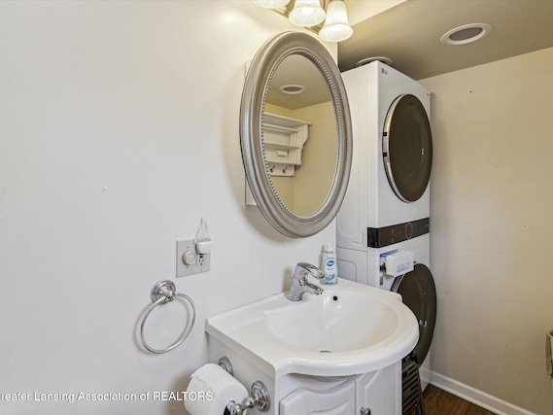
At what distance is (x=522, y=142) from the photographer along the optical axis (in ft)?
5.59

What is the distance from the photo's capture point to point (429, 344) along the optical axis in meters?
1.93

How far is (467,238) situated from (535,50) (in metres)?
1.13

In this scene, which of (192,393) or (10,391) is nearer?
(10,391)

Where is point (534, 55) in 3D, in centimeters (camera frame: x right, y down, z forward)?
(145, -86, 166)

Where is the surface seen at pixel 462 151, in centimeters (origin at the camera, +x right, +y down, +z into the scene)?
(121, -37, 192)

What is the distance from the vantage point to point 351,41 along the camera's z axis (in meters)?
1.60

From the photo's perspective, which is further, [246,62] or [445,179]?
[445,179]

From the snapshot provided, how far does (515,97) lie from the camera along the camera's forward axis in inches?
67.6

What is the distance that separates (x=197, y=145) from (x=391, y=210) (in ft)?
3.65

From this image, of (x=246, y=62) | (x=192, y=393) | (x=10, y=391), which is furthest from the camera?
(x=246, y=62)

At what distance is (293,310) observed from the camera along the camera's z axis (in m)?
1.17

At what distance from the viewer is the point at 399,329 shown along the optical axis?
37.3 inches

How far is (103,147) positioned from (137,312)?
19.7 inches

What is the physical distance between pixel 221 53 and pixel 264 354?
1022 millimetres

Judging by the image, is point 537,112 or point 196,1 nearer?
point 196,1

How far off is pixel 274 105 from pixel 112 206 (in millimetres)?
696

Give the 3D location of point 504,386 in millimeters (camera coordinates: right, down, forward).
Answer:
(1385, 1085, 1783)

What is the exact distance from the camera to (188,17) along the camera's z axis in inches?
38.3

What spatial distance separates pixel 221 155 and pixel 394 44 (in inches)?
47.9

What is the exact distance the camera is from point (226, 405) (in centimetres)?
82

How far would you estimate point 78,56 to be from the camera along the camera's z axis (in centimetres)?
77

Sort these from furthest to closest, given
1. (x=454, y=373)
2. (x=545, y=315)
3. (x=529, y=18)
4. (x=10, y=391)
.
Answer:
(x=454, y=373) > (x=545, y=315) > (x=529, y=18) > (x=10, y=391)
